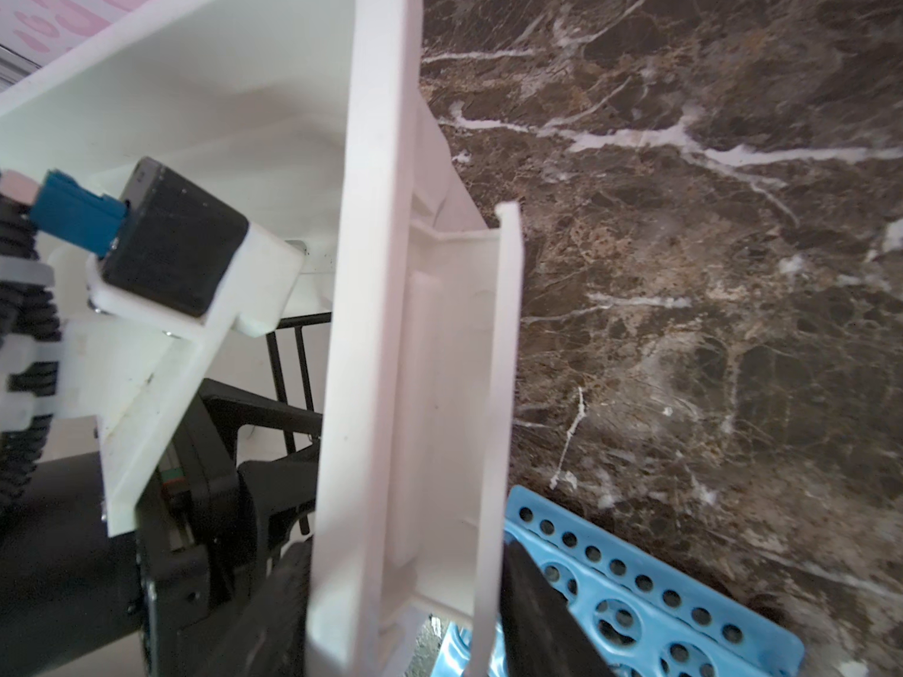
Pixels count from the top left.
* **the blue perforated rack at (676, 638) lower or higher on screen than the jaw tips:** Lower.
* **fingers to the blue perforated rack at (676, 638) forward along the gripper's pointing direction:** 20 millimetres.
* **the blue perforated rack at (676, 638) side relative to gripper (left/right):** Right.
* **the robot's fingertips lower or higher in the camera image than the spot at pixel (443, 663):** Higher.
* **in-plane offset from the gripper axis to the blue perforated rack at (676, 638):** Right 101 millimetres, down 69 millimetres.
